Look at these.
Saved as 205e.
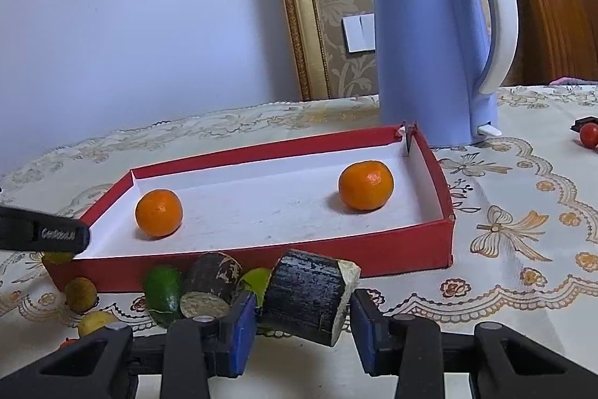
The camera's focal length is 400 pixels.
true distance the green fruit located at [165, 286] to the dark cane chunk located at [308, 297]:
14 centimeters
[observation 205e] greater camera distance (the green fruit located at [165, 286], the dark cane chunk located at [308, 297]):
the green fruit
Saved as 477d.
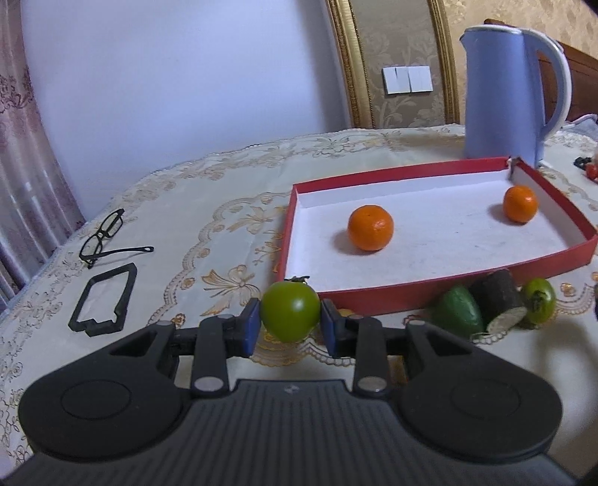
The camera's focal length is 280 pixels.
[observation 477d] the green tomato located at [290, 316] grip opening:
3 centimeters
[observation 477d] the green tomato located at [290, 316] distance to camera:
13 centimeters
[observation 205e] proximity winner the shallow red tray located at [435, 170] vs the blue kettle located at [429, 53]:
the shallow red tray
